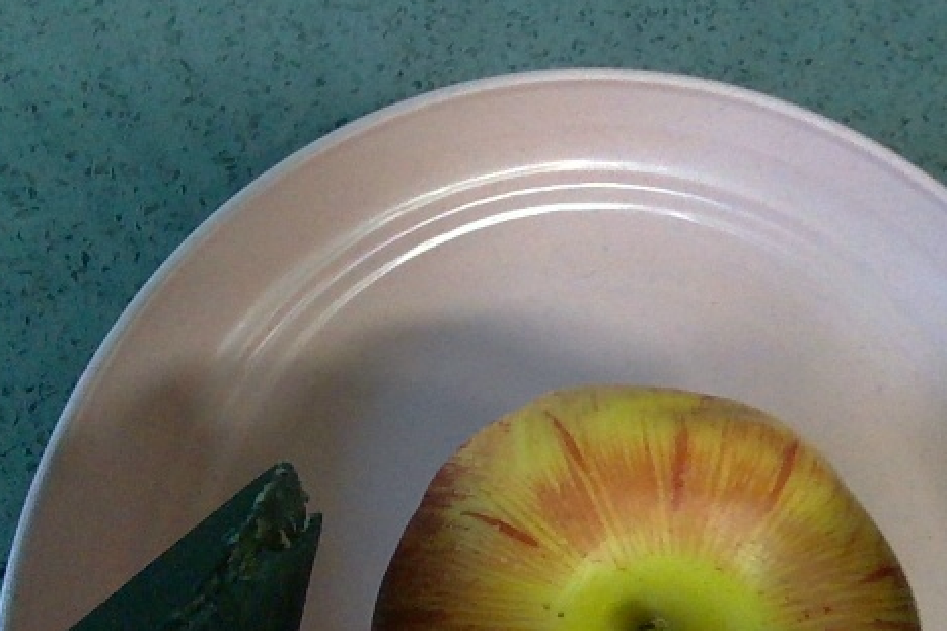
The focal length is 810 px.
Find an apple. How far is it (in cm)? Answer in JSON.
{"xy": [635, 585], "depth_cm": 9.2}
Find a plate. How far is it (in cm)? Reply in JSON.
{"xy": [491, 242], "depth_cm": 17.5}
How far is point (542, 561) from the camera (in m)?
0.092
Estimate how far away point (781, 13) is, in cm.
22.7
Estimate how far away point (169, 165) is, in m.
0.190
